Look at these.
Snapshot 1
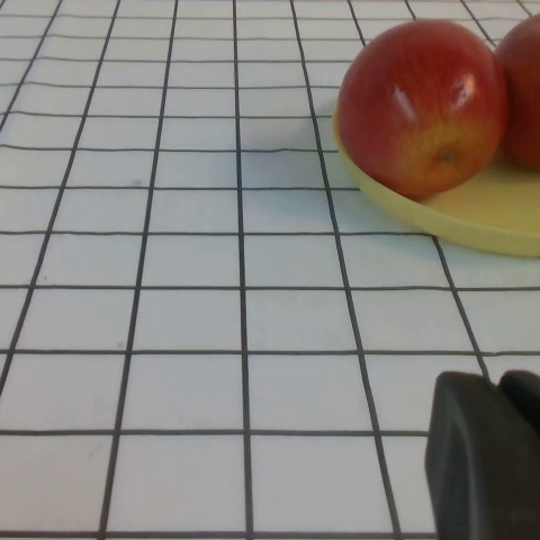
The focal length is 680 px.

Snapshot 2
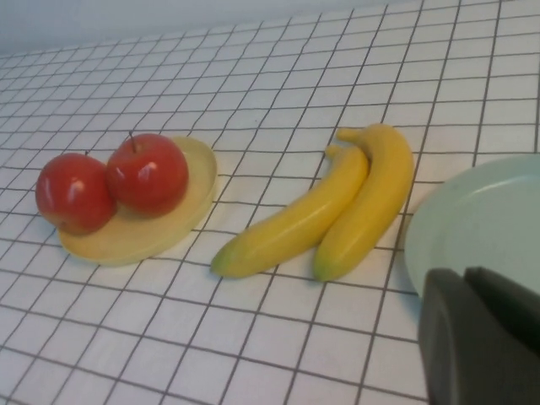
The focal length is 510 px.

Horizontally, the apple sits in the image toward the left.
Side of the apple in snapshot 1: right.
